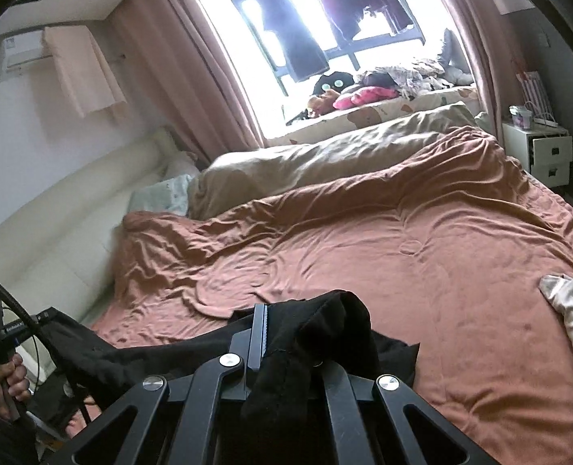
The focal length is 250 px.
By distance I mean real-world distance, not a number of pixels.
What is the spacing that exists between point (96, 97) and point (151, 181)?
0.71m

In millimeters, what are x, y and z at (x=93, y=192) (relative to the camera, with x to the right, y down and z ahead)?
(-1076, -250, 1130)

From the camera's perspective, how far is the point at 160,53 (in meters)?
1.26

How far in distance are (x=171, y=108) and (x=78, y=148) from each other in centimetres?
73.6

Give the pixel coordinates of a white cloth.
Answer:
(572, 306)

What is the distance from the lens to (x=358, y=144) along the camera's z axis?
3.078 ft

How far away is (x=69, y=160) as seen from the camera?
3.366 ft

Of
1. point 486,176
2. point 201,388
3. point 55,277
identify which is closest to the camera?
point 201,388

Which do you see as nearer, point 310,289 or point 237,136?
point 310,289

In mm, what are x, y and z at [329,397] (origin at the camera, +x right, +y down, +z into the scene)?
(15, 54, 71)

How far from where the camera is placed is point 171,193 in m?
1.24

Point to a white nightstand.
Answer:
(548,153)

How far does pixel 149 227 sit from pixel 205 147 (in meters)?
0.81

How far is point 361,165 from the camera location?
885 millimetres

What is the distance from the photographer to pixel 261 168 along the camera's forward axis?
3.618ft

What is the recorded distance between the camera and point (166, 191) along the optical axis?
124.9cm

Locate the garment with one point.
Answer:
(119, 359)

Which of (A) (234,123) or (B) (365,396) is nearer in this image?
(B) (365,396)

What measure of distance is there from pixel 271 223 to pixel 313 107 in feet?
4.19

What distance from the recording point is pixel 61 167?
0.98 meters
